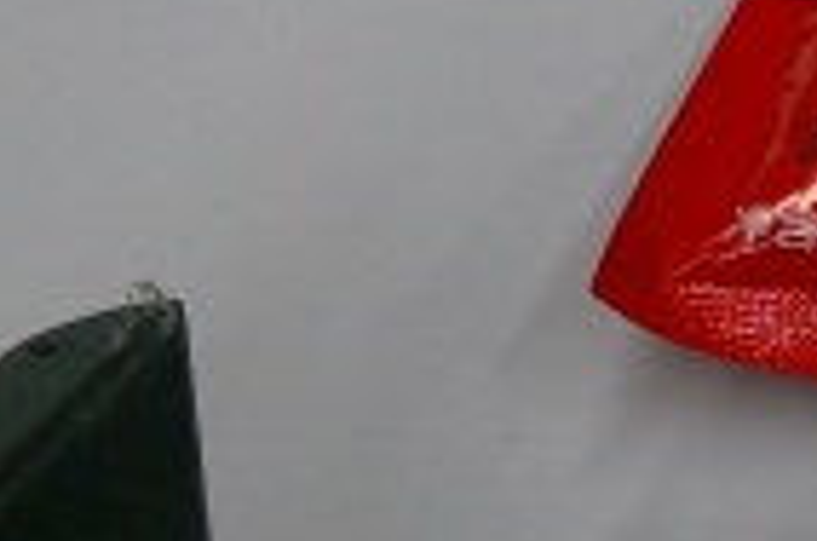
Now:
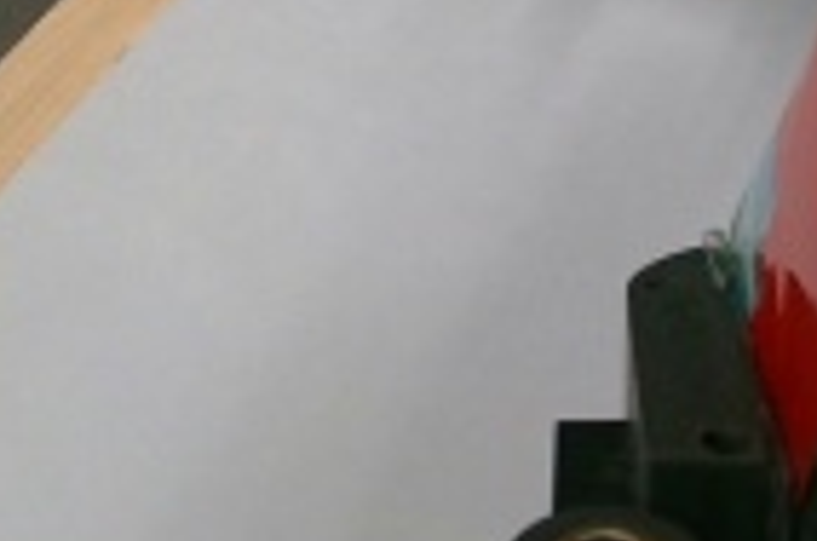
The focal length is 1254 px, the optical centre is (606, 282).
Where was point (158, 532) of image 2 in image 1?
out of view
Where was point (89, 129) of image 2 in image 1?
out of view
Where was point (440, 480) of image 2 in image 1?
out of view
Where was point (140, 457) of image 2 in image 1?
out of view
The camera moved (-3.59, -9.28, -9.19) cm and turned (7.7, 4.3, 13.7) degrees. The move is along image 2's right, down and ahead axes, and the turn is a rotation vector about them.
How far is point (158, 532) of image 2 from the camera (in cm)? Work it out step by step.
Match in image 1: out of view, so can't triangulate
Depth by eye ~ 34.0 cm
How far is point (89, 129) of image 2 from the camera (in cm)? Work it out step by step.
Match in image 1: out of view, so can't triangulate
Depth by eye ~ 45.9 cm
